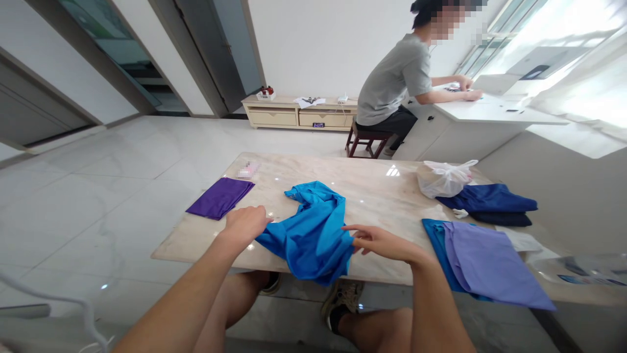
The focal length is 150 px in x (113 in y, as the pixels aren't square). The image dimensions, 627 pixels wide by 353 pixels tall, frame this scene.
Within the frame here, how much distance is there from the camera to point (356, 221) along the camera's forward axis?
563 millimetres

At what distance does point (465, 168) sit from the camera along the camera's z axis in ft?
1.979

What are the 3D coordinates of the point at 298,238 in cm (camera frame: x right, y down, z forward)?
(-3.8, 25.7, 48.2)

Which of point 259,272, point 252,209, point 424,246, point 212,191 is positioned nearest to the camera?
point 252,209

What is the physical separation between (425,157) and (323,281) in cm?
106.8

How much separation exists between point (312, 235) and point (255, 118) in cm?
203.9

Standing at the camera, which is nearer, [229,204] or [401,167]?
[229,204]

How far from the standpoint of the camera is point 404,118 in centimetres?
106.4

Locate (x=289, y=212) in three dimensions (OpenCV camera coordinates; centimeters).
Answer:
(-8.1, 18.4, 59.4)

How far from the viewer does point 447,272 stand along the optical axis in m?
0.430

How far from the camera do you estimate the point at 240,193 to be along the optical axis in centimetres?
65.0

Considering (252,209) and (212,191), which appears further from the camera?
(212,191)

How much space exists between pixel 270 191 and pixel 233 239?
417mm

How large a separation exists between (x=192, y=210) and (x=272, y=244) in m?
0.386

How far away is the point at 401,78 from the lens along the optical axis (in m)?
0.854

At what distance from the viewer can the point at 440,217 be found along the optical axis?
23.46 inches

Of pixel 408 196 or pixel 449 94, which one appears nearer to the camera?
pixel 408 196

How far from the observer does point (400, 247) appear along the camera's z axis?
28.3 centimetres

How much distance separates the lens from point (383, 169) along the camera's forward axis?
807 millimetres

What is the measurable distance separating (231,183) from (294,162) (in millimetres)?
345

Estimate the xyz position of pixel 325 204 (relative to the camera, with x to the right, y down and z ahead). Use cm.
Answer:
(5.3, 13.7, 57.3)

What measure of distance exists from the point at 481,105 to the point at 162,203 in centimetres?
224.6

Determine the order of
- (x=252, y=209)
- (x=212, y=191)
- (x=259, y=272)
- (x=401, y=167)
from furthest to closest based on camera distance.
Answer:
(x=401, y=167) → (x=212, y=191) → (x=259, y=272) → (x=252, y=209)
